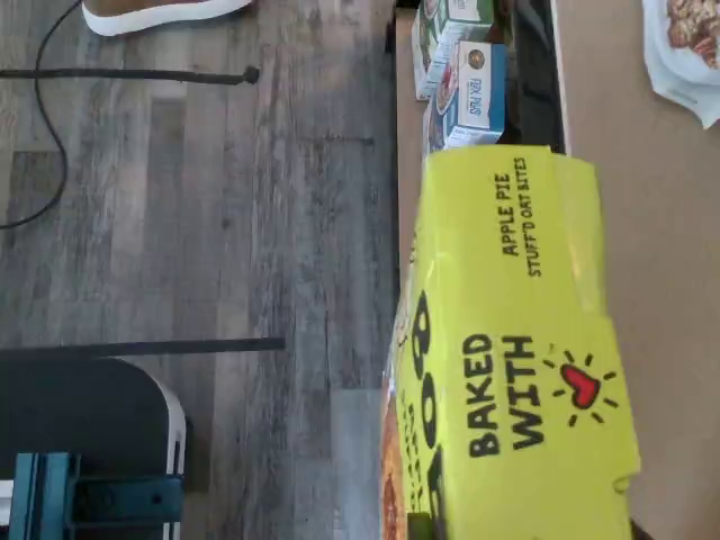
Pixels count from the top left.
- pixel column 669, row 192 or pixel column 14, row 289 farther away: pixel column 14, row 289
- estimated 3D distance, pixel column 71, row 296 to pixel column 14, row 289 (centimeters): 8.5
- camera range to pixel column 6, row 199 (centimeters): 107.4
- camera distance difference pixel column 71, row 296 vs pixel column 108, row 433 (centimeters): 37.6
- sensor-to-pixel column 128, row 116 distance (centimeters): 113.5
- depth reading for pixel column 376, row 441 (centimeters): 101.4
